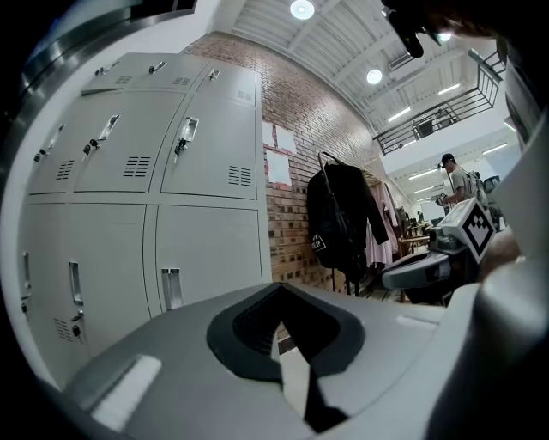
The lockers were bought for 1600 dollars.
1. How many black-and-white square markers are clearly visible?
One.
2. Tell me the distance from the viewpoint to the spot at (371,265).
1.262 m
3. In the actual world, the black jacket @ (350,191) is how far from the spot at (237,249)?
0.892 m
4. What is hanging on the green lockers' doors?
The lockers are grey, not green; keys hang from some.
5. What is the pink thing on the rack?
It is a piece of clothing hanging up.
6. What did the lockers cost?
The lockers cost 1600 dollars.
7. Which is the more distant of the spot at (232,113) and the black jacket @ (350,191)?
The black jacket @ (350,191)
